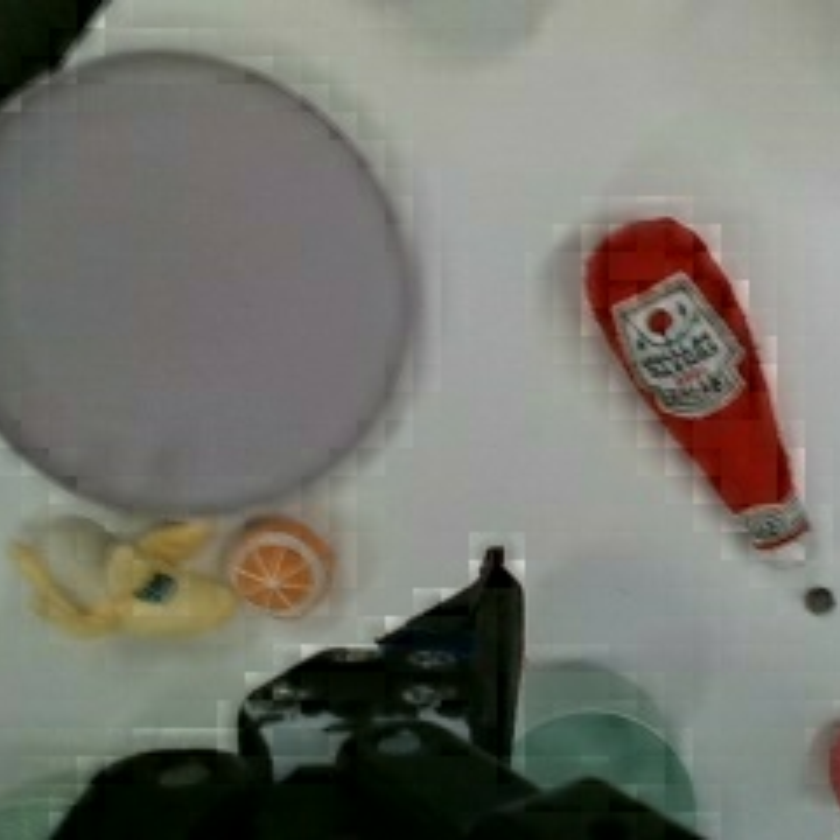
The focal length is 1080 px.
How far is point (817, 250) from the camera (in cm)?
58.6
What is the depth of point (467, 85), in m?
0.57
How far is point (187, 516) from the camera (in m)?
0.56
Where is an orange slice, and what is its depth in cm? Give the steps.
Pixel: (278, 554)
Opposite edges: (242, 540), (321, 598)
Size in the image = sqrt((321 - 242)^2 + (598 - 540)^2) = 98 px
Real size ≈ 5.0 cm
Distance from the camera = focal length * real size / size in the image = 1080 * 5.0 / 98 = 55.1 cm
